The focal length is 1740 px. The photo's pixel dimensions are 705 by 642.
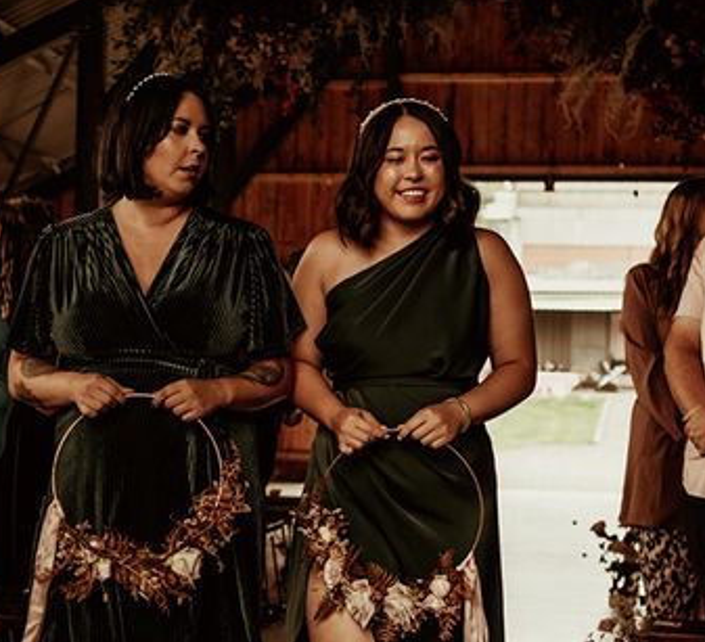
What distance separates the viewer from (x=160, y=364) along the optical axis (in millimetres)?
3556

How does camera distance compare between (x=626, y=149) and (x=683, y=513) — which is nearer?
(x=683, y=513)

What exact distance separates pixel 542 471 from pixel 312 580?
17.2 m

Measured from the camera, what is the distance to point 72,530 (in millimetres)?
3509

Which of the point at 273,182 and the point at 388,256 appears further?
the point at 273,182

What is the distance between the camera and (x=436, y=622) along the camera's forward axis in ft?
11.9

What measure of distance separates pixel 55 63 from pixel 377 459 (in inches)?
469

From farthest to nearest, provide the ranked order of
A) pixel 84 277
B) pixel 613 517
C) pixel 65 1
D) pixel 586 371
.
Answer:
pixel 586 371 > pixel 613 517 > pixel 65 1 > pixel 84 277

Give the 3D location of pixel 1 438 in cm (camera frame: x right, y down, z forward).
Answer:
(-99, 33, 485)

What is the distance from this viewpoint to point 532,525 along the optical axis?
14.1m

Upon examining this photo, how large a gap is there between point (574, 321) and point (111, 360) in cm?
2231

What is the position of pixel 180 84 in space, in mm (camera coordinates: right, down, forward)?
(-351, -481, 3584)

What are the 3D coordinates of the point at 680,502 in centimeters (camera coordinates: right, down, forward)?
(92, 51, 491)

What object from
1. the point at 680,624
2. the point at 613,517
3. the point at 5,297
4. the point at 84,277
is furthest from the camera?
the point at 613,517

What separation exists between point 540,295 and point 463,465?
71.1 feet

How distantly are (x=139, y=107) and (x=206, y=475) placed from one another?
0.77m

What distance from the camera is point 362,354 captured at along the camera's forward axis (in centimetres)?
369

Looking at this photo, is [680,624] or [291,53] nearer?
[680,624]

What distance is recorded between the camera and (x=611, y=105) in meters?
6.26

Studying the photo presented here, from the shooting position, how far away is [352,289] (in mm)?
3692

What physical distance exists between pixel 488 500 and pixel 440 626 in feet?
0.93

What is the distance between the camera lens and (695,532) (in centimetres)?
410

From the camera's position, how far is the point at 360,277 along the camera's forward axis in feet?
12.1
